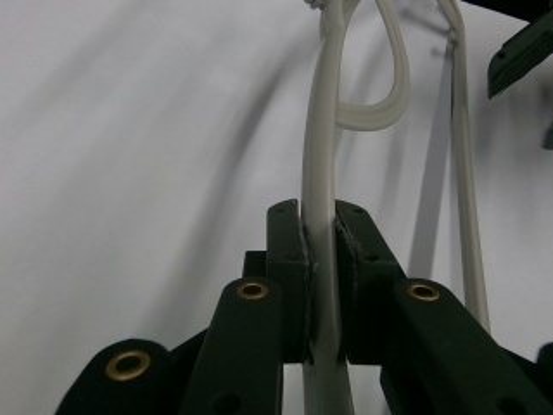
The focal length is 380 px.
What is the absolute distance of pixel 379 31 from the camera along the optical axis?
10.46 inches

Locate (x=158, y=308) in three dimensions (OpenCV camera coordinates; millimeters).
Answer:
(-47, 40, 149)

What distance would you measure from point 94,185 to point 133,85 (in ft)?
0.22

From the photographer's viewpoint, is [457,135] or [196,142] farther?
[457,135]

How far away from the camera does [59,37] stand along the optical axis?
8.54 inches

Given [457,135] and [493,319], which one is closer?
[493,319]

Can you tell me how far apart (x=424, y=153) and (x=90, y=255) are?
0.589ft

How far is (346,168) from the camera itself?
199 mm

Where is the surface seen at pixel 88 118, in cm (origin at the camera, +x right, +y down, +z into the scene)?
(-9.5, -4.5, 19.0)

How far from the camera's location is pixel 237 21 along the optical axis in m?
0.25

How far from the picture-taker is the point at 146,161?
0.18 metres

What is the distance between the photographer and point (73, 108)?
0.19m

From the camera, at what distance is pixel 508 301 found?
0.17m

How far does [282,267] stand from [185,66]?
17.9 cm

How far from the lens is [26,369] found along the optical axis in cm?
13.1

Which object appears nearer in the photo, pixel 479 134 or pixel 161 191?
pixel 161 191

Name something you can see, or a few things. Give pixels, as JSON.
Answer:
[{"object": "hanger", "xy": [322, 173]}]

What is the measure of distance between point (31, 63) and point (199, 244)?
143 mm
